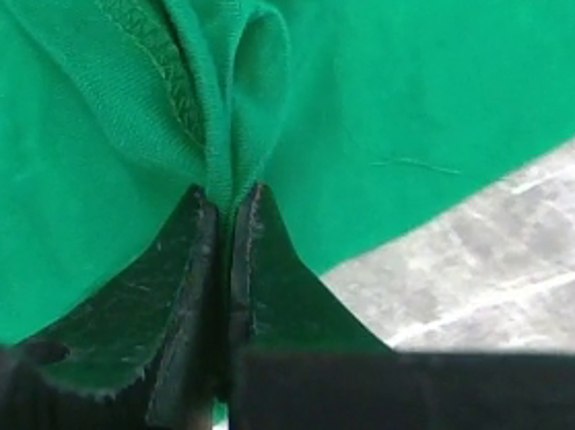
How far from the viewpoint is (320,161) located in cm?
20.2

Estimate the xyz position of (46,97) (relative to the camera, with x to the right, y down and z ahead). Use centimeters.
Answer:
(-5.3, -2.6, 17.5)

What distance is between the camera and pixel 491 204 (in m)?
0.231

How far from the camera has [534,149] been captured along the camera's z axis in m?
0.223

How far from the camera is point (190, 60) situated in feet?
0.514

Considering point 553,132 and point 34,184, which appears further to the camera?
point 553,132

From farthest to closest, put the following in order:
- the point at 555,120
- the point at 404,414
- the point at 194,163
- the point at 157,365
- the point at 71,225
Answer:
the point at 555,120 → the point at 71,225 → the point at 194,163 → the point at 157,365 → the point at 404,414

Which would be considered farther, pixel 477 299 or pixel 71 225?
pixel 477 299

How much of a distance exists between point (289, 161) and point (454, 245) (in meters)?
0.060

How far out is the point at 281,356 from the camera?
35 mm

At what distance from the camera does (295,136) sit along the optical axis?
0.649ft

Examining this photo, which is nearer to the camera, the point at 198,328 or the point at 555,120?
the point at 198,328

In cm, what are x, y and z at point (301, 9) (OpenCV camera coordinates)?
(0.3, -4.8, 18.3)

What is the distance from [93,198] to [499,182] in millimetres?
114

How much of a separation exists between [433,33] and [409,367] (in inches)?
6.94

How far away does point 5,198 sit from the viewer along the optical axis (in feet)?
0.592

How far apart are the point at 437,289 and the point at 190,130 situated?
0.102m

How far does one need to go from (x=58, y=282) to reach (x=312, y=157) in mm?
67

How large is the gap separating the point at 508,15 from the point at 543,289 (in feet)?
0.276

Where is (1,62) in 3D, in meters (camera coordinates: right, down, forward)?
(-0.062, -0.033, 0.172)

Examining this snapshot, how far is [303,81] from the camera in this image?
0.191 metres

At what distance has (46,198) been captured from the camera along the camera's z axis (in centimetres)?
18.1

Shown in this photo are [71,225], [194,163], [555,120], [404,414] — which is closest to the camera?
[404,414]
